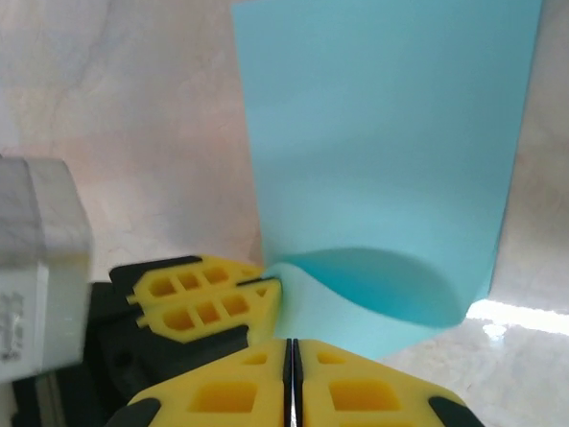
How far is the point at (178, 405) from where the picture was taken in cm?
6.1 centimetres

Of the point at (396, 320) and the point at (0, 197), which has the smaller depth?
The point at (0, 197)

what is distance of the point at (156, 30) to the camera
Measure in cm.
18.3 centimetres

What is the distance between the point at (485, 412) and the point at (0, 197), measured point to point in cm?
15.7 centimetres

Between the point at (481, 97) and the point at (355, 188), which is at greater depth?
The point at (355, 188)

How far off is the point at (485, 412) from whoever took this picture in cm?
12.9 centimetres

Can you measure the point at (355, 188) to the point at (396, 320) in cm?
5.1 centimetres

